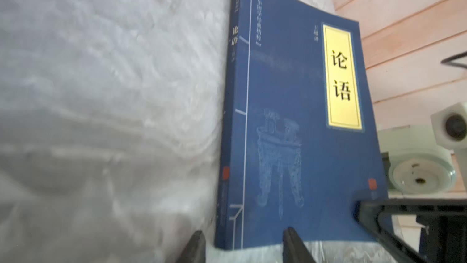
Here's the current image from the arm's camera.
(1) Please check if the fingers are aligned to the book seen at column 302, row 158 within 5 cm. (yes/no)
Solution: yes
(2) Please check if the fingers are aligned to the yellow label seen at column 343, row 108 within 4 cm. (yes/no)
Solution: no
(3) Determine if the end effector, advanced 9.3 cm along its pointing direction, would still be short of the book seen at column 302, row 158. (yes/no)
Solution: no
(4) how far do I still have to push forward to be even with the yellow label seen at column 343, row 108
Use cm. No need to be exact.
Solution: 10 cm
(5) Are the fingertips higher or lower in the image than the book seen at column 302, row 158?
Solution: lower
